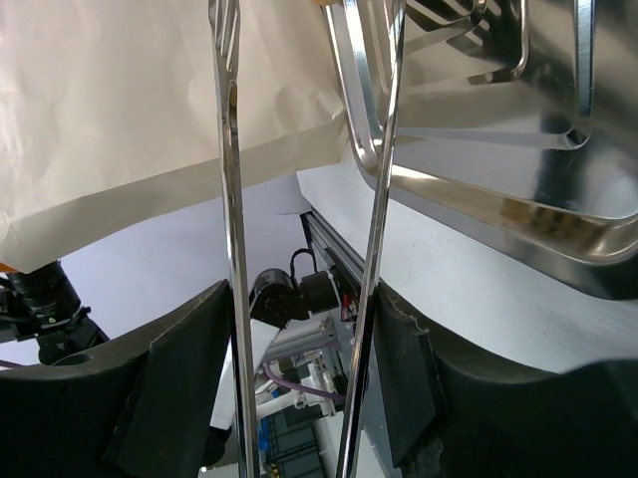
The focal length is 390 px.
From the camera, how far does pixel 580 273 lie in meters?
0.123

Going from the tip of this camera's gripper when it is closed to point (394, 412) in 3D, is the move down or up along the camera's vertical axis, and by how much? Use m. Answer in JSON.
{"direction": "down", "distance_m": 0.030}

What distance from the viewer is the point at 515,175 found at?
152 mm

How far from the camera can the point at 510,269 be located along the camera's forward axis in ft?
0.572

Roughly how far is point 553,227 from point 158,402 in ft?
0.439

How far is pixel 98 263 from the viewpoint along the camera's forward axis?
0.819 m

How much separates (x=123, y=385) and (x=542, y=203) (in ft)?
0.471

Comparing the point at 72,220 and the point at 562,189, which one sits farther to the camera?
the point at 72,220

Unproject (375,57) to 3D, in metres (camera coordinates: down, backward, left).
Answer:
(-0.121, -0.249, -0.036)

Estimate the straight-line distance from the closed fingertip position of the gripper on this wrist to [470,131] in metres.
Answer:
0.103

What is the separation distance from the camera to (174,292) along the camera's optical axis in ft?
2.871

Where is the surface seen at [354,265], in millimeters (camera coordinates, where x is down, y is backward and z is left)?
(27, -522, -47)

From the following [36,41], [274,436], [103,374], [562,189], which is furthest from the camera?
[274,436]

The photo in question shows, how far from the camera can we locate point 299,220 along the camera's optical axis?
0.893m

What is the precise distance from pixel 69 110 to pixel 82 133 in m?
0.021

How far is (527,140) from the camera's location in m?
0.140

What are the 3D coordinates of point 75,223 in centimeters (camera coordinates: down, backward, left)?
(-1.7, -31.3, 19.8)

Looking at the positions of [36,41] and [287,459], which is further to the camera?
[287,459]

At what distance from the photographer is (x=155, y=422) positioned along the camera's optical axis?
0.260 ft

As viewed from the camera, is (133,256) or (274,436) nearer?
(133,256)

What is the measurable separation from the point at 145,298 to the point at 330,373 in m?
0.588

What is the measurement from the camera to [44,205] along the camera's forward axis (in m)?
0.291

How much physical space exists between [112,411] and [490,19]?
0.165 metres

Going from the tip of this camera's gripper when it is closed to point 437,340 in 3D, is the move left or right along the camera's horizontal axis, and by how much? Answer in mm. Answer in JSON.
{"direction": "right", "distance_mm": 33}

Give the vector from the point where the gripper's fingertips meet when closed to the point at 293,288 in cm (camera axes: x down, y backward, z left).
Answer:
(4.8, -43.6, 3.2)

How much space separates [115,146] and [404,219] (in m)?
0.224

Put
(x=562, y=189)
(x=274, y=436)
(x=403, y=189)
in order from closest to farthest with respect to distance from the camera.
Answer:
(x=562, y=189) < (x=403, y=189) < (x=274, y=436)
